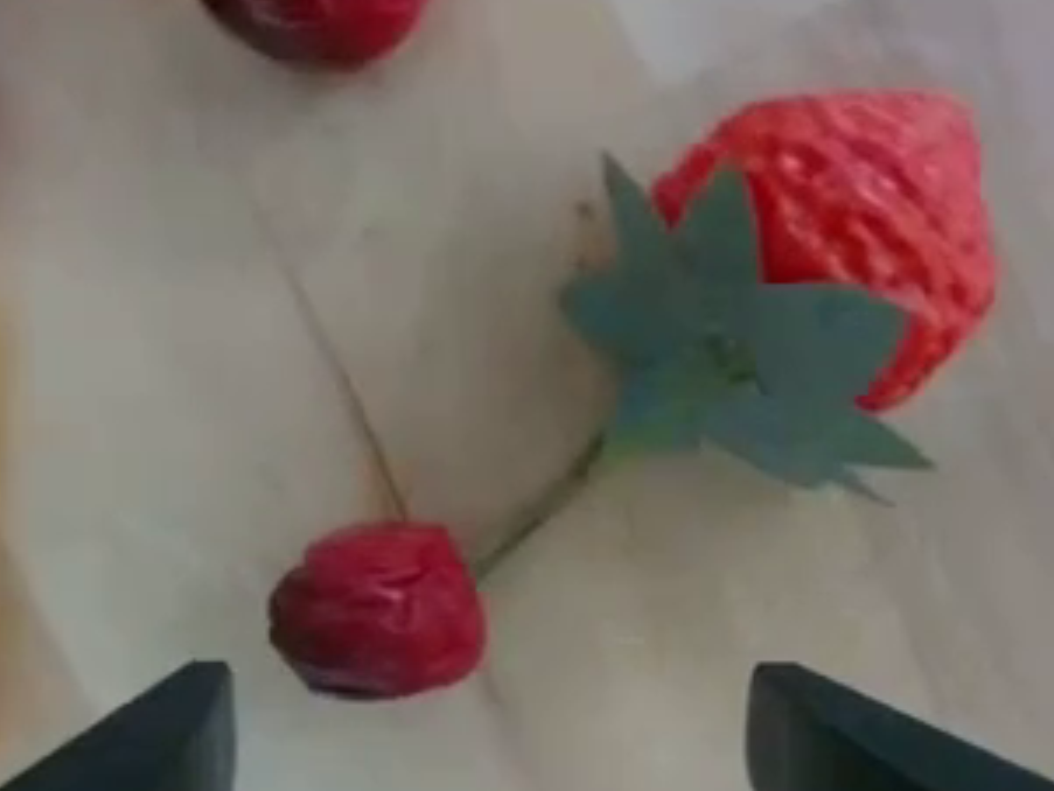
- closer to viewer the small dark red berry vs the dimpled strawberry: dimpled strawberry
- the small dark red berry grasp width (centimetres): 2.1
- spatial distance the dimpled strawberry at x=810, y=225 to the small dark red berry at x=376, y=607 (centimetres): 5.4
